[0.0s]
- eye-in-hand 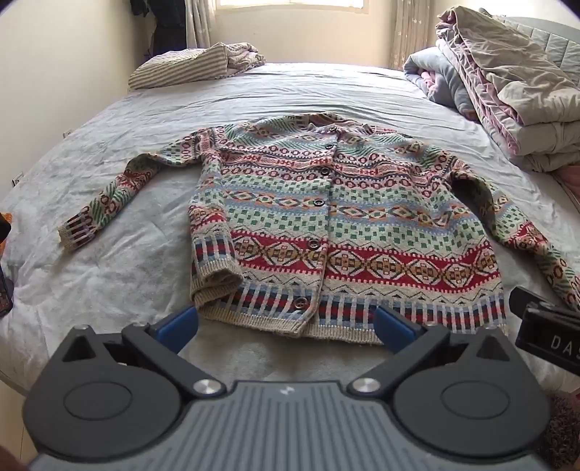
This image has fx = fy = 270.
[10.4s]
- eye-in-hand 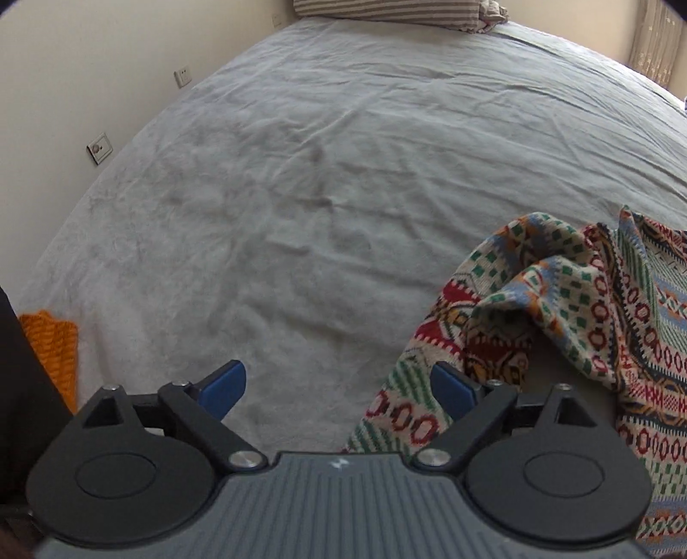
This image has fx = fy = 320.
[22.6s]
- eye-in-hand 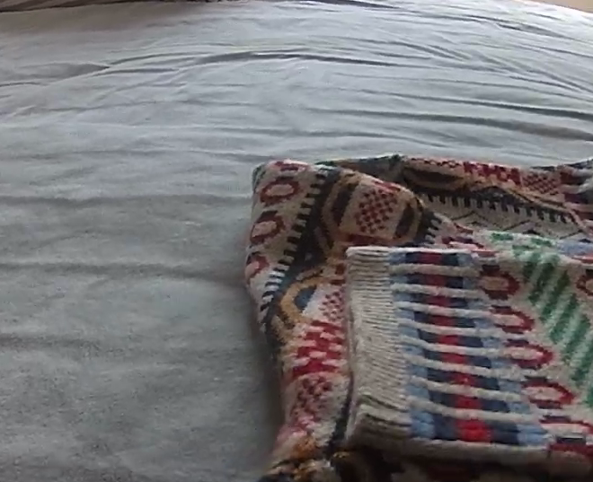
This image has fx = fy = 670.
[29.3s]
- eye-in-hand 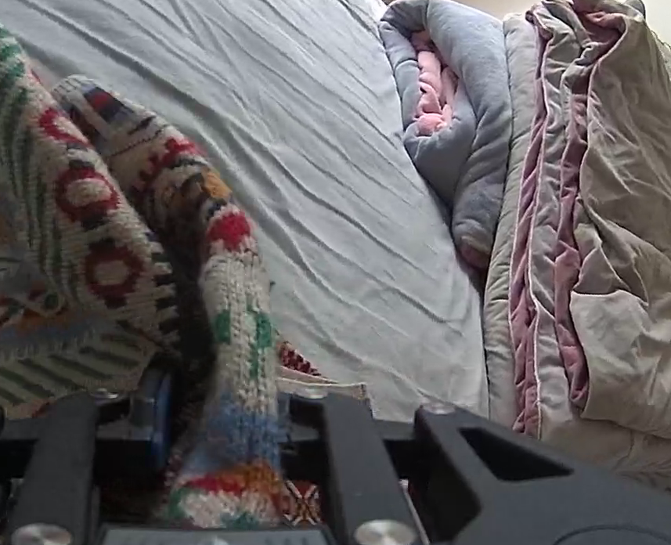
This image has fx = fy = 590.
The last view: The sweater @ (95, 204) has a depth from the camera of 128 millimeters.
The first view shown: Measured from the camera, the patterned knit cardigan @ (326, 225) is 317 millimeters away.
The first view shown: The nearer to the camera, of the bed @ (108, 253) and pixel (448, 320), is pixel (448, 320).
